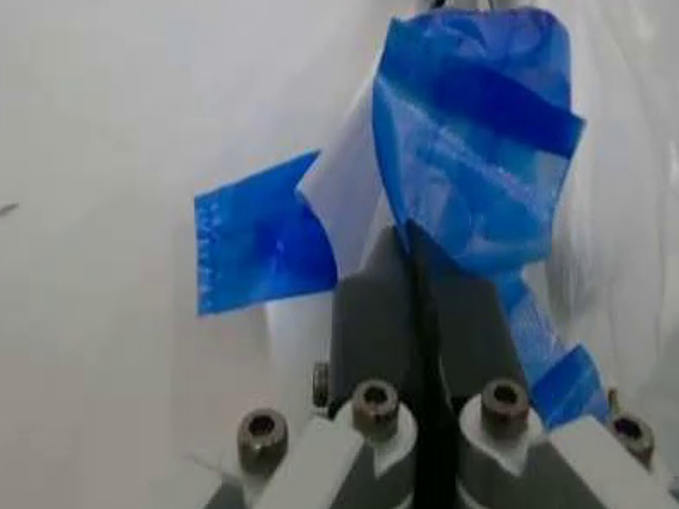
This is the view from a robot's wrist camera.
Question: Is the point at (485, 478) or the point at (114, 349) the nearer one?
Answer: The point at (485, 478)

Question: Next, the distance between the point at (78, 406) and the point at (265, 104).
Answer: About 0.170 meters

Question: Determine the additional camera distance of the point at (418, 52) over the point at (449, 320).
Answer: About 0.039 meters

Question: Give the depth of the point at (263, 24) relative to the camera.
Answer: About 0.320 meters

Question: At what distance from the camera does the point at (78, 406) appear?
Answer: About 0.323 meters

